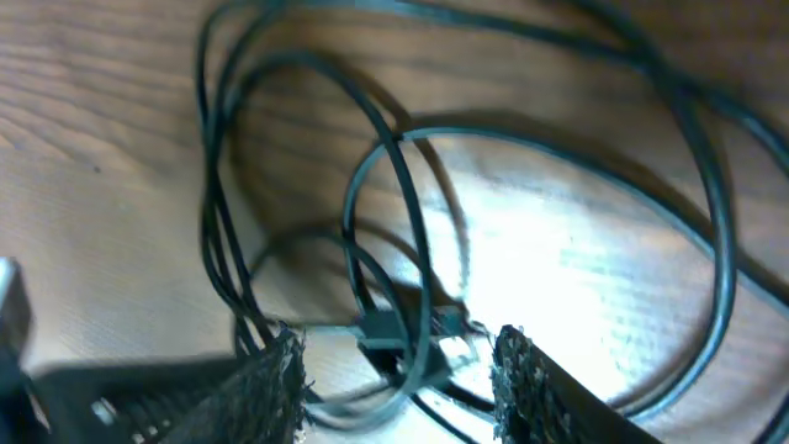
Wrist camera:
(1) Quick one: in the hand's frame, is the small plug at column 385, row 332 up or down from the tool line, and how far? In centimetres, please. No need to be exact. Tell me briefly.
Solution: Move the gripper 4 centimeters down.
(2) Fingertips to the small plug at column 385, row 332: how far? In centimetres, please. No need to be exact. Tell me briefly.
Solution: Estimated at 8 centimeters.
